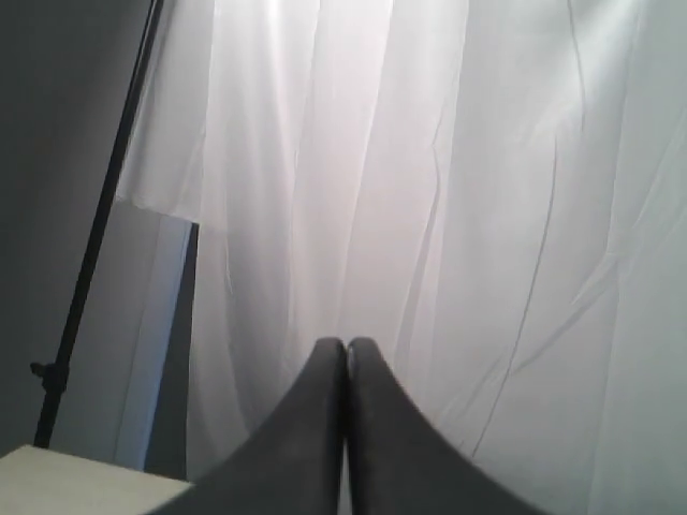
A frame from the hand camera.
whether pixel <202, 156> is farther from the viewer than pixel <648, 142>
yes
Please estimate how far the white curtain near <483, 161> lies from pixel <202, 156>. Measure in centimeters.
45.7
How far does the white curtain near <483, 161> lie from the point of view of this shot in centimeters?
78.4
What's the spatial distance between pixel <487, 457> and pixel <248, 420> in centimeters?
37.4
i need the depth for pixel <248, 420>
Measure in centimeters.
85.8
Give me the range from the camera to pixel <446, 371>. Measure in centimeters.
78.8
